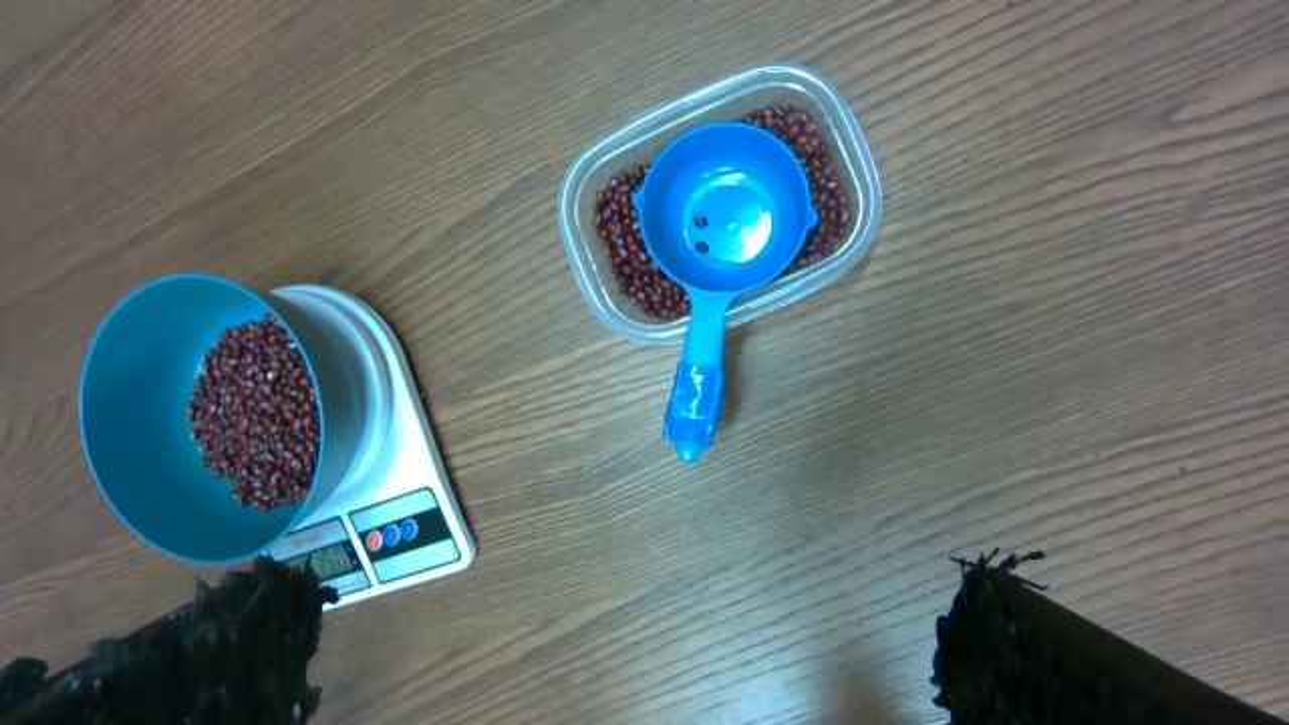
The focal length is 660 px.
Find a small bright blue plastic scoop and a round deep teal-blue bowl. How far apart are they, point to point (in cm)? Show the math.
Small bright blue plastic scoop: pixel (722, 200), depth: about 37.1 cm
Round deep teal-blue bowl: pixel (172, 502), depth: about 40.7 cm
Difference across the image: about 38.6 cm
Depth difference = 40.7 - 37.1 = 3.6 cm
Total distance = sqrt(difference across the image^2 + depth difference^2) = sqrt(38.6^2 + 3.6^2) = 38.8 cm
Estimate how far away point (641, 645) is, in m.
0.432
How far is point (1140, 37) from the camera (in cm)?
35.3
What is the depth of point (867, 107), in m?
0.384
